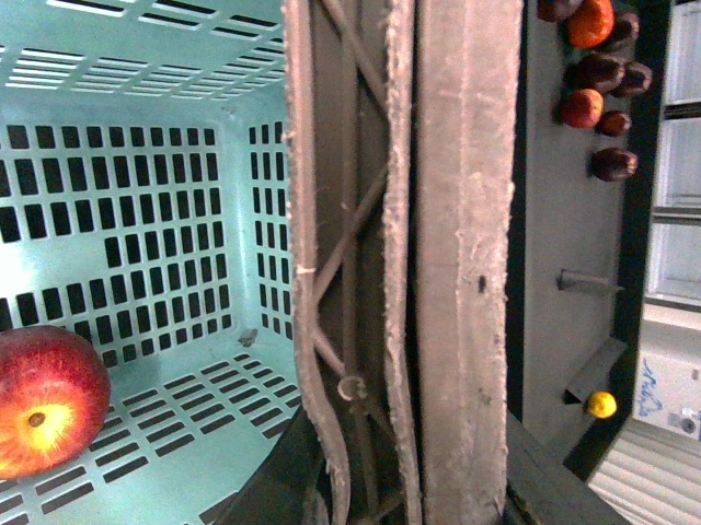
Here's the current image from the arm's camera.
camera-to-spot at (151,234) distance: 32.0 cm
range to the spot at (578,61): 88.8 cm
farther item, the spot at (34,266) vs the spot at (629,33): the spot at (629,33)
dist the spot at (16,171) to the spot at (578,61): 98.7 cm
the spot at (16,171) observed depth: 26.1 cm
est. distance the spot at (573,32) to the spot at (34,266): 94.7 cm
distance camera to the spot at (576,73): 86.3 cm
